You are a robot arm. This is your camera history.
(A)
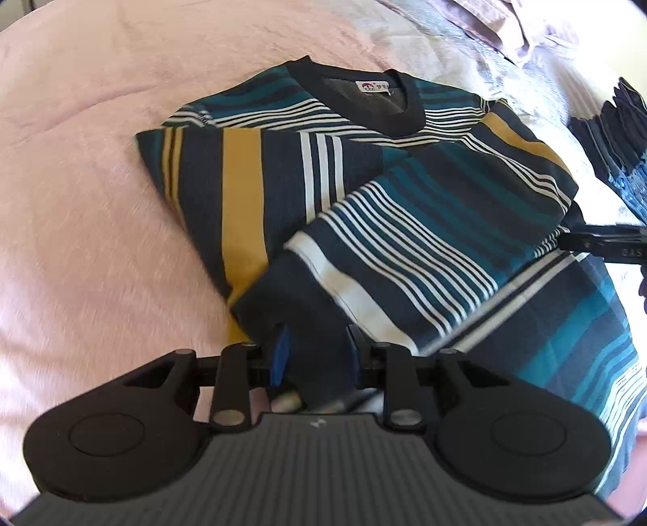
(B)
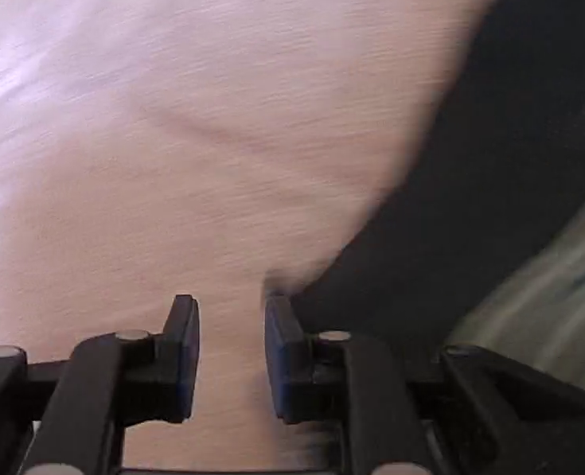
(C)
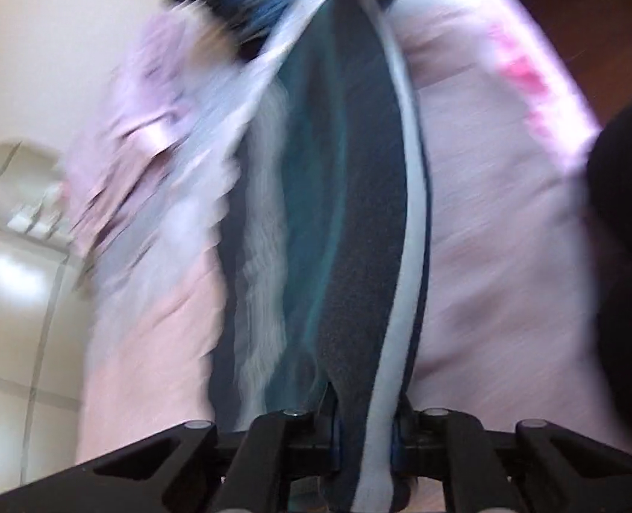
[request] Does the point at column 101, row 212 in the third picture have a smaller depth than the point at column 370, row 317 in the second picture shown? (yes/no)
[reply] No.
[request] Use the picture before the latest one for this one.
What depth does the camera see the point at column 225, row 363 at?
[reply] 19.9 cm.
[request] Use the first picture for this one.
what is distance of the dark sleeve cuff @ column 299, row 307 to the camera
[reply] 16.7 cm.
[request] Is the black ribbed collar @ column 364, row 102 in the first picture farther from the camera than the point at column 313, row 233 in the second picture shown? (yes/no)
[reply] Yes.
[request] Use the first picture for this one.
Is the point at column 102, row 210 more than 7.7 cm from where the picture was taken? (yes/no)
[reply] Yes.
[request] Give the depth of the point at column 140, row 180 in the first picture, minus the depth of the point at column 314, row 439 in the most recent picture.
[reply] 10.1 cm.
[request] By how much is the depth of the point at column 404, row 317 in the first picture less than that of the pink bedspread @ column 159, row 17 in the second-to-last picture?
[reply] 15.5 cm.
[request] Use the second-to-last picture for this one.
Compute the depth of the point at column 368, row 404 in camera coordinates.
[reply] 8.3 cm.
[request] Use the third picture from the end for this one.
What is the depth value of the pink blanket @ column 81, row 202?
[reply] 17.7 cm.
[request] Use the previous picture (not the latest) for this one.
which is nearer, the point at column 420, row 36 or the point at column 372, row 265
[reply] The point at column 372, row 265.
